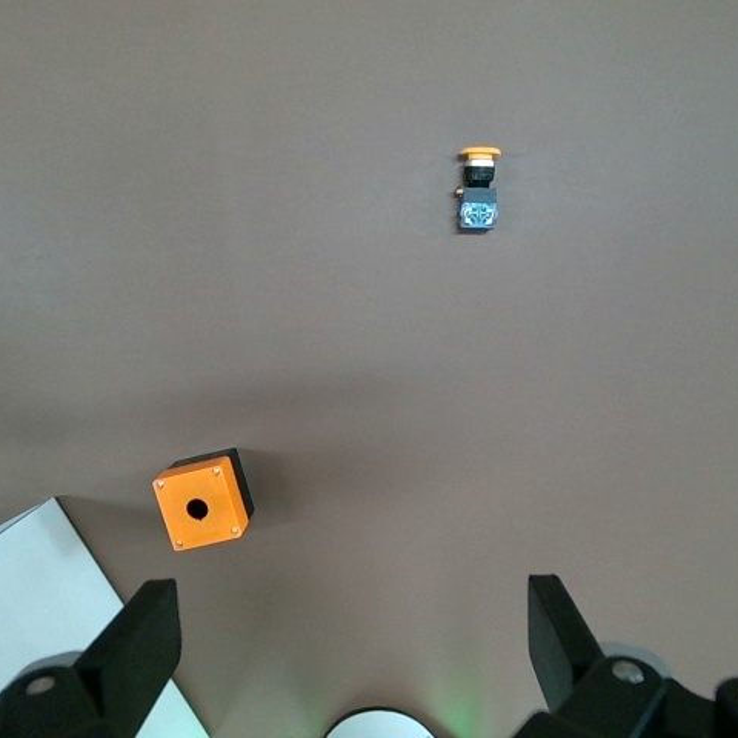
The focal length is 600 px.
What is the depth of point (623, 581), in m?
0.675
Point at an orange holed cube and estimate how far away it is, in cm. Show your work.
Position in the image: (202, 492)
Opposite edges: (192, 458), (216, 542)
Size in the image = √((216 − 192)² + (542 − 458)²) = 87 px
True size ≈ 8.9 cm
Distance = focal length × true size / size in the image = 600 × 8.9 / 87 = 61.4 cm
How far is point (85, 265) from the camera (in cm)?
61.5
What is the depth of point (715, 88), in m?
0.583
